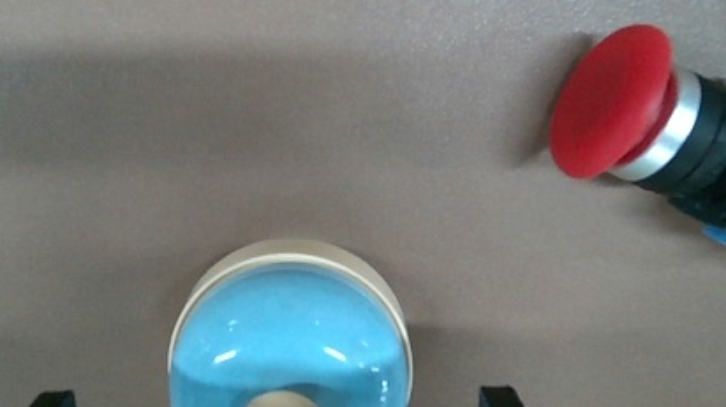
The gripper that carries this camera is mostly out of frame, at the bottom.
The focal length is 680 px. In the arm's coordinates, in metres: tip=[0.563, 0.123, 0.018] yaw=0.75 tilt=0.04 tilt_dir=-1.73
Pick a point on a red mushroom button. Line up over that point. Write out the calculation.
Red mushroom button: at (638, 106)
Spot straight below the gripper: (278, 400)
Gap right in the image ≈ 0.080 m
Gap up in the image ≈ 0.071 m
Image right, in the arm's axes = (cos(yaw), sin(yaw)) = (cos(0.75), sin(0.75)) = (0.732, 0.682)
Image up, in the arm's axes = (-sin(yaw), cos(yaw)) = (-0.682, 0.732)
Move = gap right · image right + gap up · image up = 0.080 · (0.732, 0.682) + 0.071 · (-0.682, 0.732) = (0.010, 0.107) m
Goal = tip + move = (0.563, 0.123) + (0.010, 0.107) = (0.573, 0.230) m
Distance to move = √(0.010² + 0.107²) = 0.107 m
Lined up already (within 0.02 m)? 0.107 ≥ 0.02, so no
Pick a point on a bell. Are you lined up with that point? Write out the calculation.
Bell: at (289, 393)
Spot straight below the gripper: (278, 400)
Gap right in the image ≈ 0.004 m
Gap up in the image ≈ 0.010 m
Image right, in the arm's axes = (cos(yaw), sin(yaw)) = (cos(0.75), sin(0.75)) = (0.732, 0.682)
Image up, in the arm's axes = (-sin(yaw), cos(yaw)) = (-0.682, 0.732)
Move = gap right · image right + gap up · image up = 0.004 · (0.732, 0.682) + 0.010 · (-0.682, 0.732) = (-0.004, 0.010) m
Goal = tip + move = (0.563, 0.123) + (-0.004, 0.010) = (0.559, 0.133) m
Distance to move = √((-0.004)² + 0.010²) = 0.011 m
Lined up (within 0.02 m)? 0.011 < 0.02, so yes
